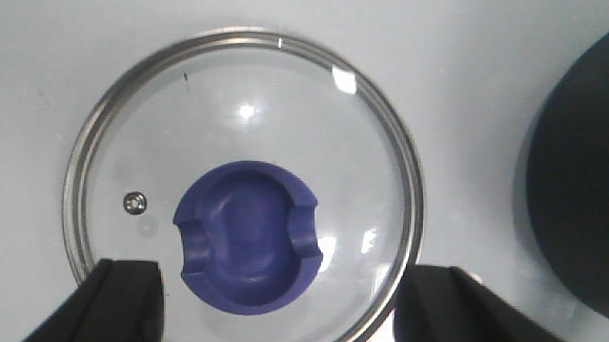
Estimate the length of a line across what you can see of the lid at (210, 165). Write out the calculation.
Actual span: about 17.8 cm
Edge pixels: (127, 71), (365, 341)
Apparent span = sqrt((365 - 127)^2 + (341 - 71)^2) = 360 px
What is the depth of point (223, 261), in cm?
20.8
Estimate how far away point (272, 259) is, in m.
0.211
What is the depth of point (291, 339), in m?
0.264
